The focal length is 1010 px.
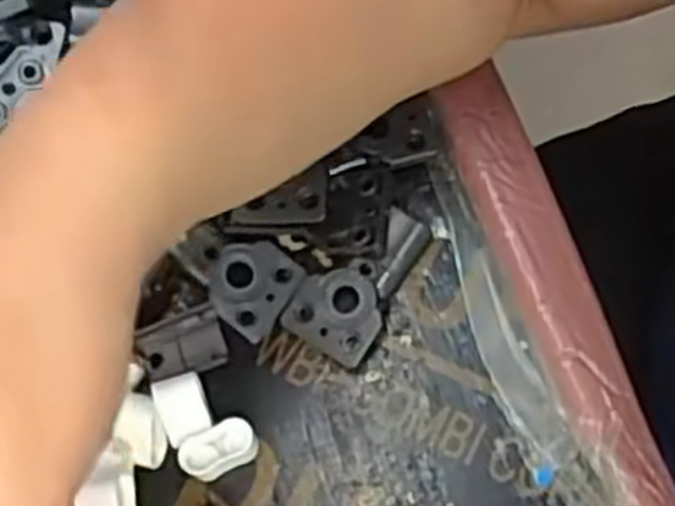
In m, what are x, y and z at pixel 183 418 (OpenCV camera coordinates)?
(-0.053, 0.057, 0.350)

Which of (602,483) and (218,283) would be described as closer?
(602,483)

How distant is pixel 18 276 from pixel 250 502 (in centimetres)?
15.6

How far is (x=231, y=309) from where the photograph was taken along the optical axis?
14.55 inches

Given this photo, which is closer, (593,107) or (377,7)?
(377,7)

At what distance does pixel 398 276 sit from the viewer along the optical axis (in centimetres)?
37.2

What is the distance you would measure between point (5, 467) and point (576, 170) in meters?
0.416

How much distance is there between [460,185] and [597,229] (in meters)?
0.189

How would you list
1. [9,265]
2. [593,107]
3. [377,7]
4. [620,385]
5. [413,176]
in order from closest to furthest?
[9,265]
[377,7]
[620,385]
[413,176]
[593,107]

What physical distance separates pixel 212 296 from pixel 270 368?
3.3cm

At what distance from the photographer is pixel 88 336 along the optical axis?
22.8 cm

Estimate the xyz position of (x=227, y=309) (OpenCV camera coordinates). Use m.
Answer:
(-0.040, 0.021, 0.369)

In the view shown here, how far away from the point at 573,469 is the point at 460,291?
0.076 metres

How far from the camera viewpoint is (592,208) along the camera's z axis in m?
0.552

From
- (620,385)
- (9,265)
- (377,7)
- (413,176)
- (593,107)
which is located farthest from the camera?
(593,107)

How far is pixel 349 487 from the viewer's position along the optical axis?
0.349m

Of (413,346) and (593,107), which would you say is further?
(593,107)

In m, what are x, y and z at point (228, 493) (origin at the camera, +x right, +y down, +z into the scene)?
(-0.038, 0.084, 0.354)

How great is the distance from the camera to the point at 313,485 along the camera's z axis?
350mm

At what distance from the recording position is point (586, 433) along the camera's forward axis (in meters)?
0.341

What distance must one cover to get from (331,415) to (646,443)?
0.111 meters

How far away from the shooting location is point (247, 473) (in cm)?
35.6

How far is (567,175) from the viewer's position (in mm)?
569
